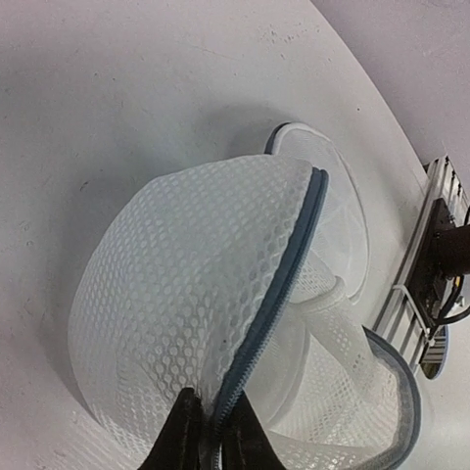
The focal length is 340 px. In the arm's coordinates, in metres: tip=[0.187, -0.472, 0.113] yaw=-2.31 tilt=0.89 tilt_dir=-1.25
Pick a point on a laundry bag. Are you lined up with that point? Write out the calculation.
Laundry bag: pixel (222, 281)
Going straight down, the gripper lands at: (122, 367)
Gap right in the image ≈ -0.005 m (measured in the arm's xy plane; from this camera angle, the point appears right of the landing spot)
Gap up in the image ≈ 0.036 m
Image right, in the arm's axes = (cos(yaw), sin(yaw)) = (cos(-2.31), sin(-2.31)) = (-0.674, -0.739)
Image up, in the arm's axes = (-sin(yaw), cos(yaw)) = (0.739, -0.674)
Move = gap right × image right + gap up × image up = -0.005 × (-0.674, -0.739) + 0.036 × (0.739, -0.674) = (0.030, -0.021) m
New position = tip + move = (0.187, -0.472) + (0.030, -0.021) = (0.217, -0.493) m
Length of the move = √(0.030² + (-0.021)²) = 0.037 m
Lined up (within 0.02 m)? 0.037 ≥ 0.02, so no
